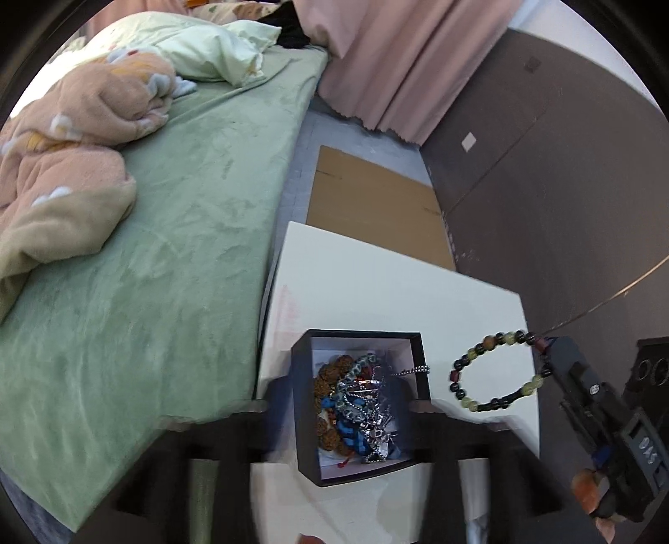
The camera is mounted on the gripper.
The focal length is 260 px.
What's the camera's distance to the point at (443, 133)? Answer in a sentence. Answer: In this image, the depth of the point at (443, 133) is roughly 126.1 cm.
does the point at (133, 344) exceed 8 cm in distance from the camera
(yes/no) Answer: Yes
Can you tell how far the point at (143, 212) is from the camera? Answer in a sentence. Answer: From the lens, the point at (143, 212) is about 22.5 cm away.
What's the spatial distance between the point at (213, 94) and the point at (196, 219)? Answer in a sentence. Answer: Going straight from the point at (213, 94) to the point at (196, 219) covers 36.0 cm.
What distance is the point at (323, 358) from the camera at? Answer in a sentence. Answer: The point at (323, 358) sits 23.1 cm from the camera.
